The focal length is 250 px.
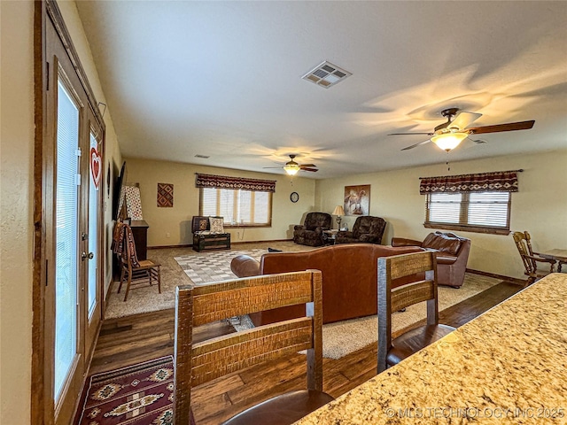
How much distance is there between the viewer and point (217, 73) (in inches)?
85.4

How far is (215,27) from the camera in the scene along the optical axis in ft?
5.31

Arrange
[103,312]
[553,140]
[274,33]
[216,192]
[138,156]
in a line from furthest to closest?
[216,192] > [138,156] > [553,140] > [103,312] > [274,33]

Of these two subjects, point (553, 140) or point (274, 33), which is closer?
point (274, 33)

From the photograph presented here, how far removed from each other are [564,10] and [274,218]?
743 cm

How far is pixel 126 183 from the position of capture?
20.1 feet

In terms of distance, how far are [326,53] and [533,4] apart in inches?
45.1

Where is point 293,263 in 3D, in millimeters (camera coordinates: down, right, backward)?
(454, 91, -2273)

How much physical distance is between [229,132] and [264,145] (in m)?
0.90

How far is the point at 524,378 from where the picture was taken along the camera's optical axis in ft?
1.68

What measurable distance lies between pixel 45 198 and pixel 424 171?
6850 millimetres

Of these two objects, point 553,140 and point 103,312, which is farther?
point 553,140

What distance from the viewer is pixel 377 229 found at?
6.81 m

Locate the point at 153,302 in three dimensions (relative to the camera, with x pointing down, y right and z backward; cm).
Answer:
(110, -158, -311)

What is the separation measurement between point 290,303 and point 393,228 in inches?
262

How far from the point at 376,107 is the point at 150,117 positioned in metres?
2.76

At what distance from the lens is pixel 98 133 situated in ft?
7.45

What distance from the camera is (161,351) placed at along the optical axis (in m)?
2.14

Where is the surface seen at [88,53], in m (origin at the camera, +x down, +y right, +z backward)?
(-1.15, -1.41, -1.84)

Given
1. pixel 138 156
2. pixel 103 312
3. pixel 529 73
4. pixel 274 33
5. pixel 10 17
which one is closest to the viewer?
pixel 10 17

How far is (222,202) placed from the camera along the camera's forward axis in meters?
7.57

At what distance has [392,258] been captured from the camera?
1185mm
